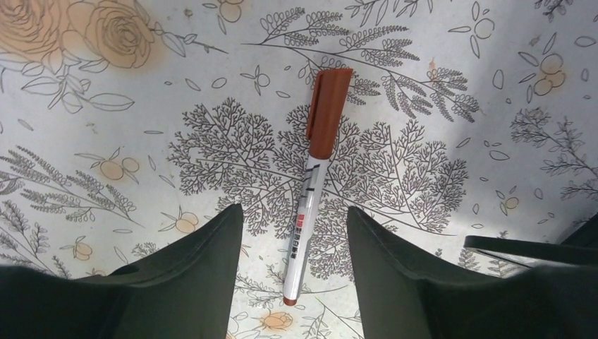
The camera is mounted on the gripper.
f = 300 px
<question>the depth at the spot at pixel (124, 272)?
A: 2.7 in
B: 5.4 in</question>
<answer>A</answer>
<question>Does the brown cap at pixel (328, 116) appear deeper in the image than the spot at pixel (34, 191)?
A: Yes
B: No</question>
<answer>B</answer>
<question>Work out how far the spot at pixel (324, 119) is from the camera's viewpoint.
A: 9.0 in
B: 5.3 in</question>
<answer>B</answer>
